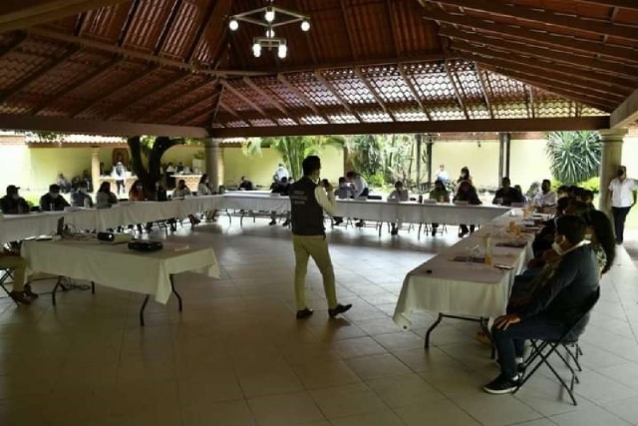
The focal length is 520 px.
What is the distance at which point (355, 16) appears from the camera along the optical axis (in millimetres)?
9375

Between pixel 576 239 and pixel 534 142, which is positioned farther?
pixel 534 142

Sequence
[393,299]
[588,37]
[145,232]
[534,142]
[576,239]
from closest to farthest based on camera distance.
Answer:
1. [576,239]
2. [588,37]
3. [393,299]
4. [145,232]
5. [534,142]

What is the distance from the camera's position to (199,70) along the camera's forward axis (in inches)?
431

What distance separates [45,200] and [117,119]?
3296mm

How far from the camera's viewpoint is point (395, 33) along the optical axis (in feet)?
30.5

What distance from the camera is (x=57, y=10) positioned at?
3.27m

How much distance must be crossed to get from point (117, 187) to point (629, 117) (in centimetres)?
1895

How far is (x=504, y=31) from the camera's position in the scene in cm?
570

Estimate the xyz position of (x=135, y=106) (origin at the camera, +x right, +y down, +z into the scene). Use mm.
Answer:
(-4190, -2430, 11789)

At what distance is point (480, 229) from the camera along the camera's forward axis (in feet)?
21.7

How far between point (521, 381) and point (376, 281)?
3.33m

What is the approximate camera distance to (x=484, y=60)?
8758 millimetres

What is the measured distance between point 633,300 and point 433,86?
602 cm

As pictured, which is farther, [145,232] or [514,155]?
[514,155]

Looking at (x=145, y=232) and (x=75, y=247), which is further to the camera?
(x=145, y=232)

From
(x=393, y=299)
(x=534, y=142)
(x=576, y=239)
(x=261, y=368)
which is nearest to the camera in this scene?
(x=576, y=239)

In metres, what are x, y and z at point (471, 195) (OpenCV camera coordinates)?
(3.10, -0.37, 10.55)

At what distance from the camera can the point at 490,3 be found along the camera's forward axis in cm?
500

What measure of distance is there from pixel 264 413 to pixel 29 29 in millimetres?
6889

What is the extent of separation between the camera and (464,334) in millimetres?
4871

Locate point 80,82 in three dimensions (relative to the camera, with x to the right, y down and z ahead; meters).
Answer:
(-4.52, -2.47, 9.80)

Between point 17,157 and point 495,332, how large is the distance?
22.0 meters
